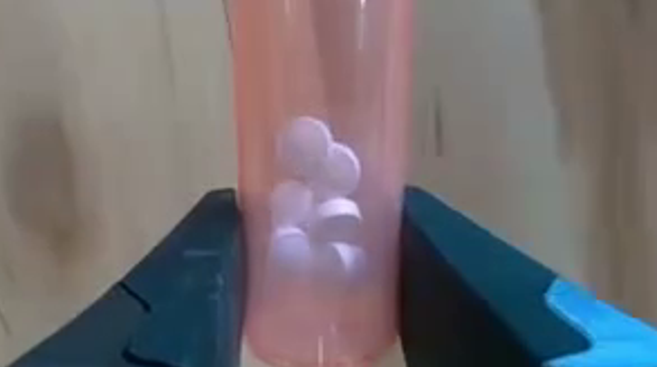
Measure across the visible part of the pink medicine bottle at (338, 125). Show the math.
Actual size ~ 2.2 cm
Endpoints: (236, 125), (406, 125)
Size in pixels = 406 - 236 = 170 px
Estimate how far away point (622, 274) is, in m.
0.14
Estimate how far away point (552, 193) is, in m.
0.14
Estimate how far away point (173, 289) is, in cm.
7.2
